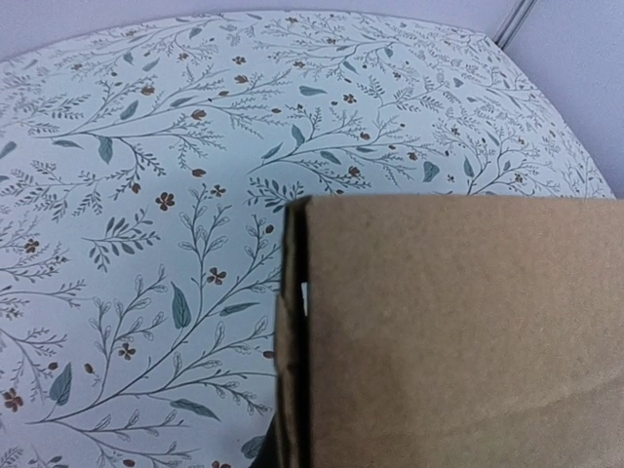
Estimate depth: the spot at pixel (453, 27).
0.58 metres
How far is it from the spot at pixel (168, 112) over to the spot at pixel (61, 37)?
0.27 metres
Camera distance of the spot at pixel (446, 298)?
0.06 metres
What is the Euclidean distance between the spot at pixel (453, 27) and the spot at pixel (487, 87)?
0.22 metres
Please report the distance between the lens and the spot at pixel (53, 110).
0.28 metres
What's the depth to the spot at pixel (487, 87)?
0.47 metres
I want the one farther from the camera, the spot at pixel (201, 277) or the spot at pixel (168, 112).
the spot at pixel (168, 112)
